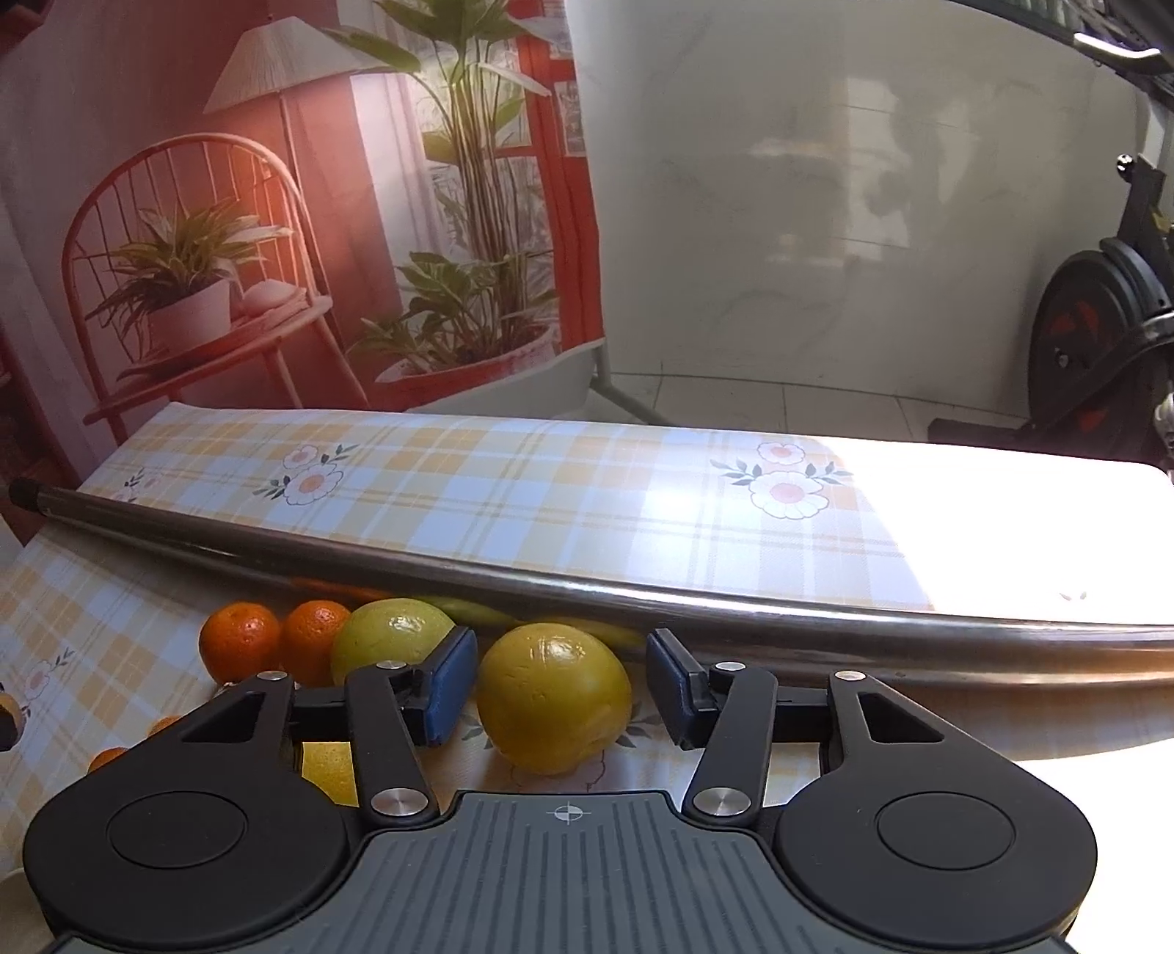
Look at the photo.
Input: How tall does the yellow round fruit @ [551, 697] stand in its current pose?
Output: The yellow round fruit @ [551, 697] stands 4.2 cm high.
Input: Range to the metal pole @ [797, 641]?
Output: The metal pole @ [797, 641] is at a depth of 16.1 cm.
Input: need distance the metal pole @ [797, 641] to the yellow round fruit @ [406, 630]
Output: The Euclidean distance from the metal pole @ [797, 641] to the yellow round fruit @ [406, 630] measures 12.4 cm.
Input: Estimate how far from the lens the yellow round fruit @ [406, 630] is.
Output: The yellow round fruit @ [406, 630] has a depth from the camera of 16.3 cm.
